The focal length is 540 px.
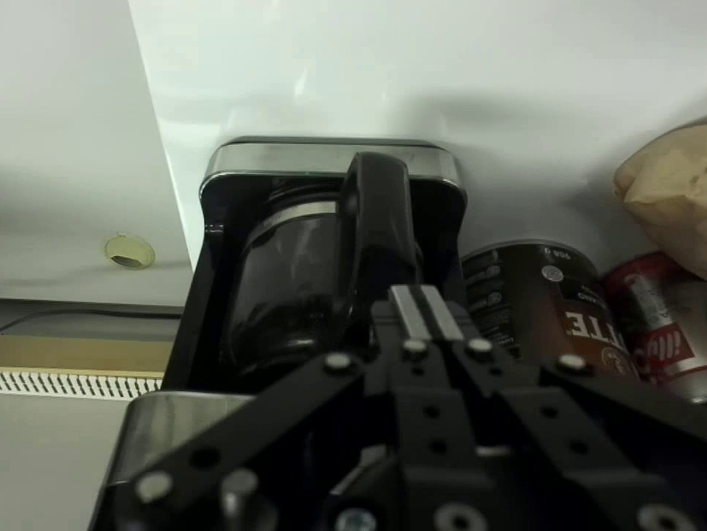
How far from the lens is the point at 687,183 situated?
0.395 m

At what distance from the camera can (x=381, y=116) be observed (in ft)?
1.366

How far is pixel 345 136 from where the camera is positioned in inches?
17.00

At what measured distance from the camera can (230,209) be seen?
1.395 feet

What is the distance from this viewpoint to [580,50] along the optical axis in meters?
0.374

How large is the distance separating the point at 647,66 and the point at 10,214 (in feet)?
2.393

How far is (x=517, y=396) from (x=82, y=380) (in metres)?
0.715

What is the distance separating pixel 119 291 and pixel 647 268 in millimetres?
683

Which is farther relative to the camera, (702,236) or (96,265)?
(96,265)

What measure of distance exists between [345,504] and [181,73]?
386 millimetres

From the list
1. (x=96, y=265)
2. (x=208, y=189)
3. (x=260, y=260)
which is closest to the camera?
(x=260, y=260)

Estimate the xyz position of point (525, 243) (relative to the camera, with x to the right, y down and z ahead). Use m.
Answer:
(0.154, -0.020, 0.499)

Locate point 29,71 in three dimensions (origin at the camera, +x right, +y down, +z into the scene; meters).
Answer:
(-0.344, -0.207, 0.554)

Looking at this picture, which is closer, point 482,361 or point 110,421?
point 482,361

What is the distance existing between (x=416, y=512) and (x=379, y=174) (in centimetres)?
27.5

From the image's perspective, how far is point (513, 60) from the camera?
380 mm

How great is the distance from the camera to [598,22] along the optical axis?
36.1cm

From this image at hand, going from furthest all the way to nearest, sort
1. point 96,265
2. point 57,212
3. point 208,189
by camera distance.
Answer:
point 96,265
point 57,212
point 208,189

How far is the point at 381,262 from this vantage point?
0.945ft

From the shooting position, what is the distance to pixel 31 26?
0.520 metres

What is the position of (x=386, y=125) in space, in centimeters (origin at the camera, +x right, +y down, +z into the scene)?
(2.5, -10.9, 42.1)

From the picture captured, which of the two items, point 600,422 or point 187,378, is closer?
point 600,422

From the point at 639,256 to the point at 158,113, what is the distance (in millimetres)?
441
